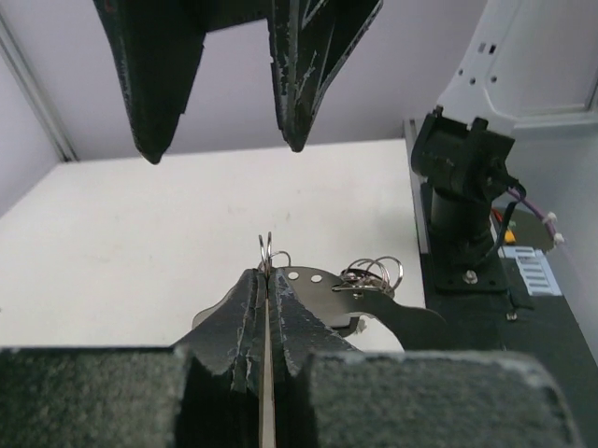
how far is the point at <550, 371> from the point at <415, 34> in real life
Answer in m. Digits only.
0.517
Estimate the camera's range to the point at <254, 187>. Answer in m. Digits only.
0.637
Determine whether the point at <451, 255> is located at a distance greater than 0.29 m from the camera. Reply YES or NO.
YES
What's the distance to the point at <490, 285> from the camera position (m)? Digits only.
0.420
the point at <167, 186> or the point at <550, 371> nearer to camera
point at <550, 371>
